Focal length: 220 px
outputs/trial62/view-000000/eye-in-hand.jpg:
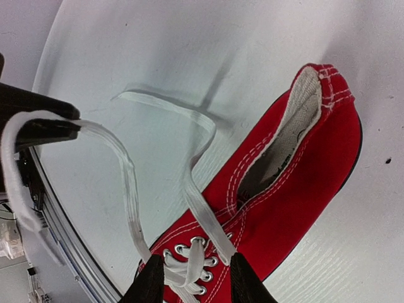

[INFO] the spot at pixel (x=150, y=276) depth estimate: 7.3 cm.
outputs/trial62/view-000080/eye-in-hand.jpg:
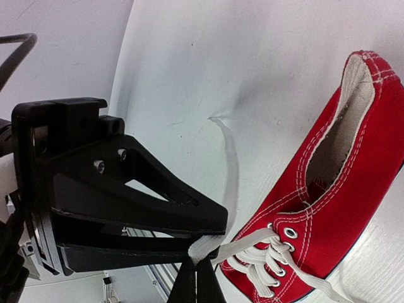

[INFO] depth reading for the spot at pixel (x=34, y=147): 7.8 cm.
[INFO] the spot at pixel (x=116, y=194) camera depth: 8.0 cm.
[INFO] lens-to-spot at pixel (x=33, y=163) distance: 7.9 cm.
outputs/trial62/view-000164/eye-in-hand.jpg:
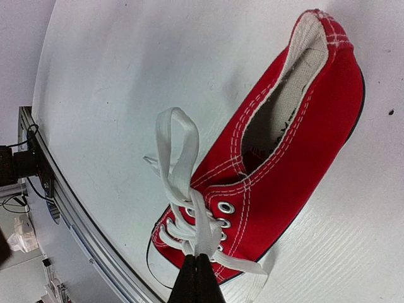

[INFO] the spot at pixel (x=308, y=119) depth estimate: 9.5 cm.
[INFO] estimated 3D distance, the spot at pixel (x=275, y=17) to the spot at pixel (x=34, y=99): 61.1 cm.
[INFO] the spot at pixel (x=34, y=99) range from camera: 47.0 cm.
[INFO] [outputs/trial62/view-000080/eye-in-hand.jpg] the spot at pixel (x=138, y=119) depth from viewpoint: 41.8 cm.
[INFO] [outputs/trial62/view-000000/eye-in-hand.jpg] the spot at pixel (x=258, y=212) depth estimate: 11.4 cm.
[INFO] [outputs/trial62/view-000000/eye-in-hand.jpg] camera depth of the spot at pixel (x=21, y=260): 62.7 cm.
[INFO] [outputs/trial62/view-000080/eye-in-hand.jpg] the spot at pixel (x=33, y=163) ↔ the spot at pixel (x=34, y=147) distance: 0.8 cm.
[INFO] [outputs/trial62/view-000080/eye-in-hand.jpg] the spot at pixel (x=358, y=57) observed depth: 6.9 cm.
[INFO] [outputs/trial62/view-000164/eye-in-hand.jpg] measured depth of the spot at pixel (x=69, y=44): 31.7 cm.
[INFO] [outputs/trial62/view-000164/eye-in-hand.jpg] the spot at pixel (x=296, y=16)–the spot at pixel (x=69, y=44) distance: 37.3 cm.
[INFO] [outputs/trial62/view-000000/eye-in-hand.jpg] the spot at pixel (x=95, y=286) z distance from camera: 28.4 cm.
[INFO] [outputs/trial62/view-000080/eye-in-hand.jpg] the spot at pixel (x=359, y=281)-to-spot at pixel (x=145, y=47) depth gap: 27.9 cm.
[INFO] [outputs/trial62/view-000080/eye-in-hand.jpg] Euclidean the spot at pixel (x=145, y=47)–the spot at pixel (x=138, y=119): 15.1 cm.
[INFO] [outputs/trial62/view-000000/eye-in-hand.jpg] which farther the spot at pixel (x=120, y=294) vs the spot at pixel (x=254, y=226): The spot at pixel (x=120, y=294).
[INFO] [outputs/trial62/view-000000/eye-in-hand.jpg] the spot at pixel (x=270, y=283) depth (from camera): 6.5 cm.
